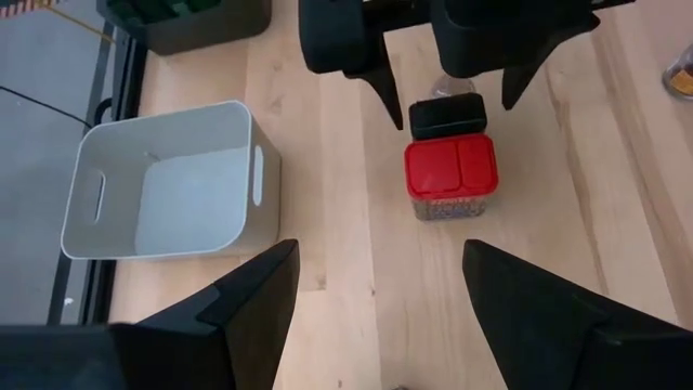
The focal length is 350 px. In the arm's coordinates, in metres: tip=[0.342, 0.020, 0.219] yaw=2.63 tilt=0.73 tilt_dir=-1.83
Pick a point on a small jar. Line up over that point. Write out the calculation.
Small jar: pixel (677, 79)
Spot straight below the gripper: (418, 303)
Gap right in the picture: about 0.235 m
Gap up in the picture: about 0.179 m
Picture right, in the arm's axes = (cos(yaw), sin(yaw)) = (cos(2.63), sin(2.63)) = (-0.872, 0.490)
Picture up, in the arm's axes = (-sin(yaw), cos(yaw)) = (-0.490, -0.872)
Move = gap right * picture right + gap up * picture up = 0.235 * (-0.872, 0.490) + 0.179 * (-0.490, -0.872) = (-0.293, -0.041) m
Goal = tip + move = (0.342, 0.020) + (-0.293, -0.041) = (0.049, -0.021) m
Distance to move = sqrt((-0.293)^2 + (-0.041)^2) = 0.296 m
Lined up before moving (within 0.02 m)? 0.296 >= 0.02, so no
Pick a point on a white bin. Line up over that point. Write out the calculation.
White bin: pixel (174, 193)
Spot straight below the gripper: (418, 303)
Gap right in the picture: about -0.269 m
Gap up in the picture: about 0.128 m
Picture right, in the arm's axes = (cos(yaw), sin(yaw)) = (cos(2.63), sin(2.63)) = (-0.872, 0.490)
Picture up, in the arm's axes = (-sin(yaw), cos(yaw)) = (-0.490, -0.872)
Move = gap right * picture right + gap up * picture up = -0.269 * (-0.872, 0.490) + 0.128 * (-0.490, -0.872) = (0.172, -0.243) m
Goal = tip + move = (0.342, 0.020) + (0.172, -0.243) = (0.514, -0.223) m
Distance to move = sqrt(0.172^2 + (-0.243)^2) = 0.298 m
Lined up before moving (within 0.02 m)? 0.298 >= 0.02, so no
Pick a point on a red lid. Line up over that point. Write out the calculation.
Red lid: pixel (448, 163)
Spot straight below the gripper: (418, 303)
Gap right in the picture: about 0.033 m
Gap up in the picture: about 0.094 m
Picture right, in the arm's axes = (cos(yaw), sin(yaw)) = (cos(2.63), sin(2.63)) = (-0.872, 0.490)
Picture up, in the arm's axes = (-sin(yaw), cos(yaw)) = (-0.490, -0.872)
Move = gap right * picture right + gap up * picture up = 0.033 * (-0.872, 0.490) + 0.094 * (-0.490, -0.872) = (-0.075, -0.066) m
Goal = tip + move = (0.342, 0.020) + (-0.075, -0.066) = (0.267, -0.046) m
Distance to move = sqrt((-0.075)^2 + (-0.066)^2) = 0.100 m
Lined up before moving (within 0.02 m)? 0.100 >= 0.02, so no
